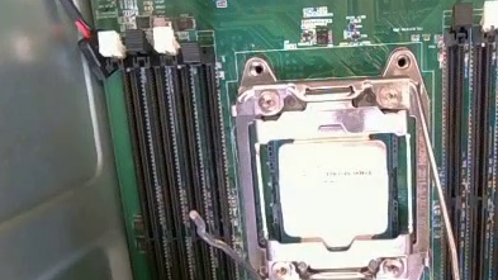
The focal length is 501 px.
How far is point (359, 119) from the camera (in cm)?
19.0
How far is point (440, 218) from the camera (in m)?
0.203
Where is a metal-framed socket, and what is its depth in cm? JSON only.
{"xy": [246, 188], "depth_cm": 20.6}
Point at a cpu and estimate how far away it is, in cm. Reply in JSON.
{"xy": [331, 184], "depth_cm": 19.9}
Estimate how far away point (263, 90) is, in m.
0.188
